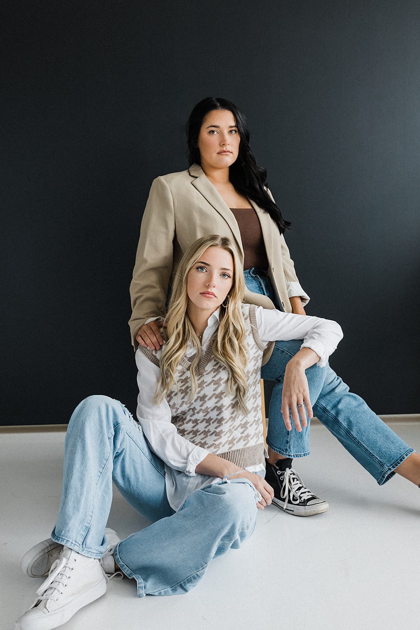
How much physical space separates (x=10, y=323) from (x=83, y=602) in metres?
1.51

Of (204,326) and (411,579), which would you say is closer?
(411,579)

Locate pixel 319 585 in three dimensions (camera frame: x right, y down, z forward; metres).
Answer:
(0.24, 0.60, 1.25)

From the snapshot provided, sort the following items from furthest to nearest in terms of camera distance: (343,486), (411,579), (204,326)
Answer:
(343,486)
(204,326)
(411,579)

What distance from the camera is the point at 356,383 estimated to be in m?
2.54

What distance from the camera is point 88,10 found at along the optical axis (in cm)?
232

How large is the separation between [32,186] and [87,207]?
0.80 feet

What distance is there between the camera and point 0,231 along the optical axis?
2369 millimetres

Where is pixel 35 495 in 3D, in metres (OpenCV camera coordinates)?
(-0.56, 0.58, 1.81)

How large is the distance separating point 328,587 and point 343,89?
199cm

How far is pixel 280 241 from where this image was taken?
202 centimetres

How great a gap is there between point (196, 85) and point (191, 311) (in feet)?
4.14

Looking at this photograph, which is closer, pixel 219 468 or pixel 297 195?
pixel 219 468

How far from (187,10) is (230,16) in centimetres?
18

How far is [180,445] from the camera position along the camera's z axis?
138 cm

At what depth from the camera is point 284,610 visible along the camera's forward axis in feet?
3.78

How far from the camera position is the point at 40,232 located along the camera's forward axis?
7.79 feet

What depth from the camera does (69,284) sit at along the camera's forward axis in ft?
7.88

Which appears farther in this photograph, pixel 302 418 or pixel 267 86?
pixel 267 86

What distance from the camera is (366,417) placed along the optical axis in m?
1.69

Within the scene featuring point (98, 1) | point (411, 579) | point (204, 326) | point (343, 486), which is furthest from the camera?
point (98, 1)

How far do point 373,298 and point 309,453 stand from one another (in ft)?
3.46

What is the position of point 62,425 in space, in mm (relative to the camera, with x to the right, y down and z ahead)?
(-648, 486, 2465)
